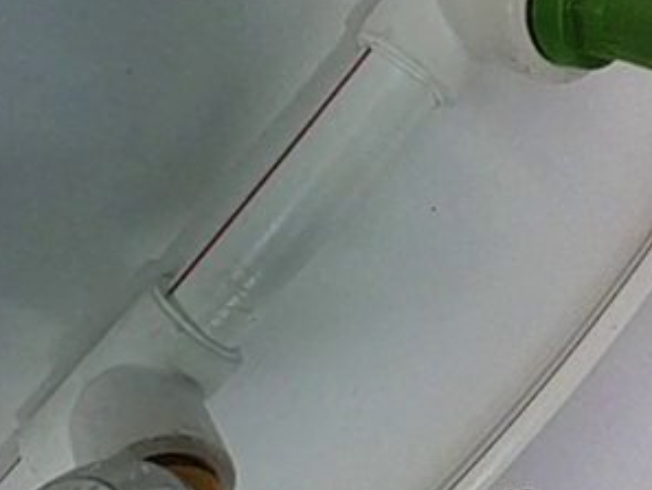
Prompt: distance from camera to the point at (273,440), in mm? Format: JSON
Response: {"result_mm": 325}

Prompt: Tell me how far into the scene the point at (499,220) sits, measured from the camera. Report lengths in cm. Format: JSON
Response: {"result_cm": 34}

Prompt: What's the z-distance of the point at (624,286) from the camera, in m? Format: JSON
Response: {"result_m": 0.55}

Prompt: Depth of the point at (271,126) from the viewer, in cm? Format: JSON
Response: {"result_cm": 21}

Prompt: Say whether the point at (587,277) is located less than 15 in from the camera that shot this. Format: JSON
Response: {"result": false}

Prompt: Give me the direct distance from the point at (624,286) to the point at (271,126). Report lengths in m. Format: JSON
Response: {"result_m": 0.42}

